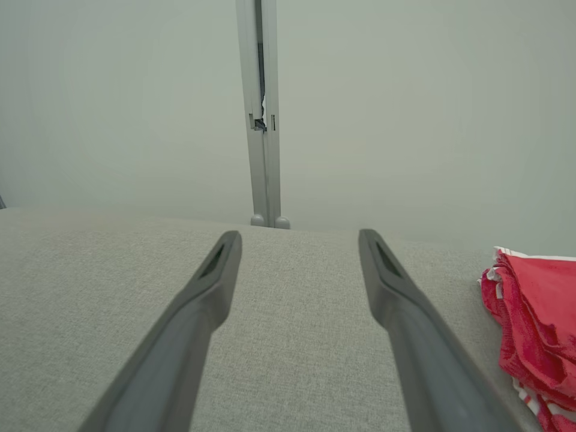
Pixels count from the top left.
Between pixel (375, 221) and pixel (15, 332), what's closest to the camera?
pixel (15, 332)
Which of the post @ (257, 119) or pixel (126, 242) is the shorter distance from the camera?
pixel (126, 242)
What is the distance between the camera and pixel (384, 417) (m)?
0.217
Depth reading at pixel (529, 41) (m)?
0.511
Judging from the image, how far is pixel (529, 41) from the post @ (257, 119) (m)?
0.544
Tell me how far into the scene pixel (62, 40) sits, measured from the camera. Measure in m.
0.712
